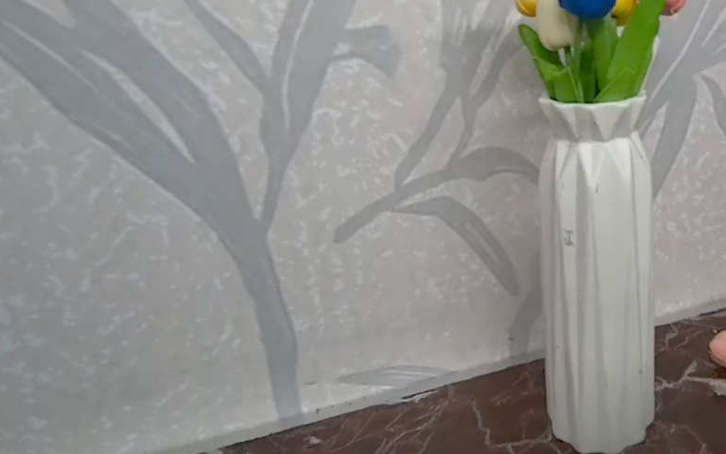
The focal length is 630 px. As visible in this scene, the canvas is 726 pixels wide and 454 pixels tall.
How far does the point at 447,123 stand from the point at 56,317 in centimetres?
31.4

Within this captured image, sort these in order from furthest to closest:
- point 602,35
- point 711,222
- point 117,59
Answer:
point 711,222
point 117,59
point 602,35

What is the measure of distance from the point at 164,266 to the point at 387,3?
25.2cm

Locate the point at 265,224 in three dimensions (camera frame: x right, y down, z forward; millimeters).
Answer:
(-68, -4, 548)

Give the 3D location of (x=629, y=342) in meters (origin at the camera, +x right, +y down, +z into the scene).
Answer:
(0.180, 0.075, 0.405)

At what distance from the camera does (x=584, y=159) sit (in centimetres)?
37.4

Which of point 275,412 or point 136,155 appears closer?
point 136,155

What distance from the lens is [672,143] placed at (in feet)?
1.816

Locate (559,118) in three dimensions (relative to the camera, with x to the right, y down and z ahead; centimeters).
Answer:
(12.1, -6.3, 37.6)

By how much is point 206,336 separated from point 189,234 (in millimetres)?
81

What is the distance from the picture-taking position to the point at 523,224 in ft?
1.860

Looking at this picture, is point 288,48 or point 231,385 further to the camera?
point 231,385

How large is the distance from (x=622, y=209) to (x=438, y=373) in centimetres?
28.0

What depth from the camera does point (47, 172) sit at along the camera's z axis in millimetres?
523

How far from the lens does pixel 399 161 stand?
0.540 meters

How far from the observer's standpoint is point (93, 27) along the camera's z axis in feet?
1.622

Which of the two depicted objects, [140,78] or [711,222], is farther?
[711,222]

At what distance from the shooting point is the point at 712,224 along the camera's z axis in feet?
1.912

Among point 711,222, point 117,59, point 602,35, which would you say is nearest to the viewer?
point 602,35

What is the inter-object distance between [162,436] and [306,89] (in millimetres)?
289

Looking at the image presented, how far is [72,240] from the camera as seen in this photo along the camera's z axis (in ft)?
1.772

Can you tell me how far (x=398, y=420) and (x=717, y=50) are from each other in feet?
1.394

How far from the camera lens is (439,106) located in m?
0.527
